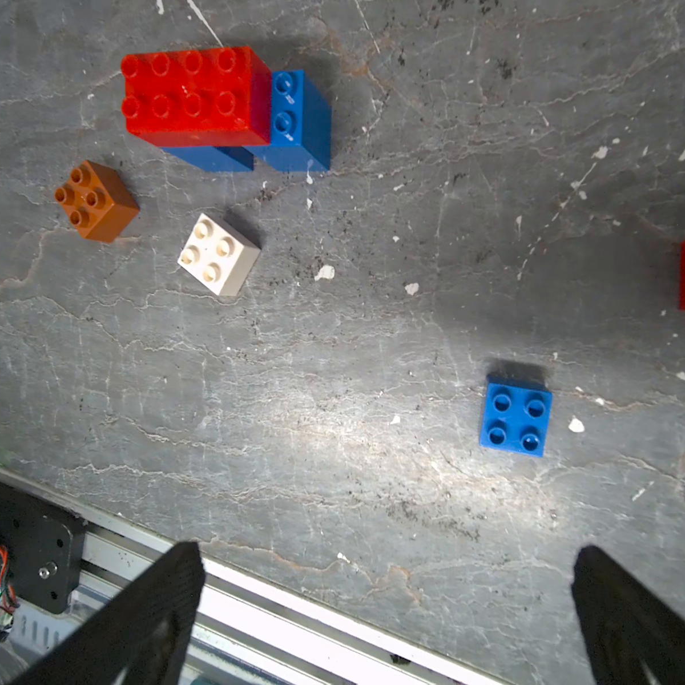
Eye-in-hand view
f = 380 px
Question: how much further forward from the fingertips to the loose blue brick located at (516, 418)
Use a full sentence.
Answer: The axial distance from the jaws to the loose blue brick located at (516, 418) is 9.4 centimetres.

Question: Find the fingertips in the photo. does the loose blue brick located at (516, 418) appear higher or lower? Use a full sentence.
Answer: In the photo, the loose blue brick located at (516, 418) appears higher than the fingertips.

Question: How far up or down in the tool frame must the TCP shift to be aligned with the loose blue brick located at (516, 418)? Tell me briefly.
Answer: It's 2.9 centimetres down.

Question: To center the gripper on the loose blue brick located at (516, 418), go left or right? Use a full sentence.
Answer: Aligning the TCP with the loose blue brick located at (516, 418) requires a shift to the right.

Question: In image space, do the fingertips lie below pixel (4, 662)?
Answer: No.

